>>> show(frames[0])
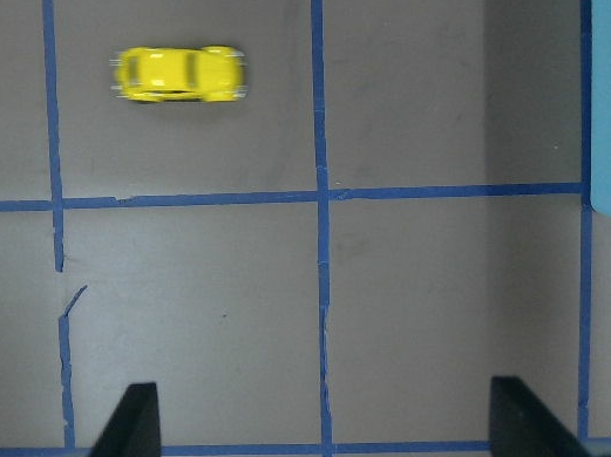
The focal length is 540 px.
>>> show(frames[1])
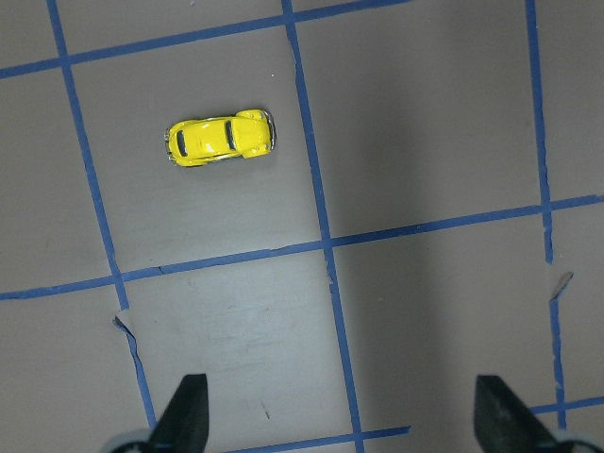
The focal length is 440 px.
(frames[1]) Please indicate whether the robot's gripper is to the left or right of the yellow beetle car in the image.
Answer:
Right
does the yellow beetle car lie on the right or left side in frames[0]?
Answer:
Left
